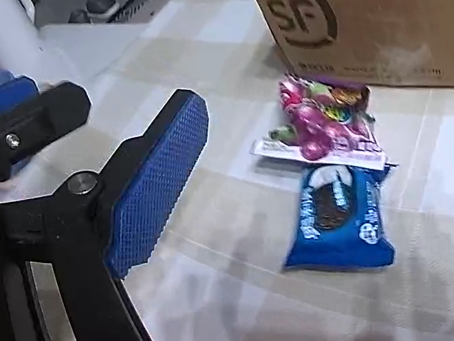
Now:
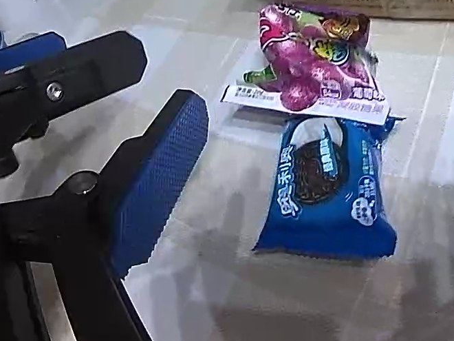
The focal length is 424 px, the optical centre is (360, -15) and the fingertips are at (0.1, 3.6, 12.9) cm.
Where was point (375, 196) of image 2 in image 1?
[377, 222]
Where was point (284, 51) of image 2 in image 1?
[302, 114]
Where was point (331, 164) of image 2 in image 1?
[343, 200]
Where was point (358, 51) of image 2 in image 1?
[360, 113]
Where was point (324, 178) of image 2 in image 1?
[338, 210]
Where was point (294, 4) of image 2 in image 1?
[305, 74]
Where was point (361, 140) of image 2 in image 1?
[365, 181]
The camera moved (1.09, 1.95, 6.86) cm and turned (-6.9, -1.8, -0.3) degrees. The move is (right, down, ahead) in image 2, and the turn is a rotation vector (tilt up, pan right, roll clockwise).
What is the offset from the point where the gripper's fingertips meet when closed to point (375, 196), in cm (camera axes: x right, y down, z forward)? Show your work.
Same point in image 1: (377, 222)
Lens distortion: too large to triangulate
Depth ~ 17.5 cm
Right of the camera ~ 0.7 cm
Down from the camera ~ 9.6 cm
Offset = (right, down, depth) - fingertips = (0.7, 9.6, 17.5) - (0.1, 3.6, 12.9) = (0.6, 6.0, 4.6) cm
Between the fingers? no
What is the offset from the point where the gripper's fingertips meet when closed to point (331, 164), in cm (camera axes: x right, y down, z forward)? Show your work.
Same point in image 1: (343, 200)
Lens distortion: large, but it has little effect on this depth
Without the rotation = (343, 200) rotated by (6.9, 1.8, 0.3) degrees = (356, 139)
Disparity in x = 356 - 331 = 25 px
Pixels from centre = 356 - 360 = -4 px
Depth = (focal length * move right - pixels from centre * move ahead) / disparity = (424 * 1.09 - (-4) * 6.86) / 25 = (462.16 - (-27.44)) / 25 = 489.6 / 25 = 19.6 cm
Right of the camera ~ -1.4 cm
Down from the camera ~ 8.8 cm
Offset = (right, down, depth) - fingertips = (-1.4, 8.8, 19.6) - (0.1, 3.6, 12.9) = (-1.5, 5.2, 6.7) cm
Between the fingers? no
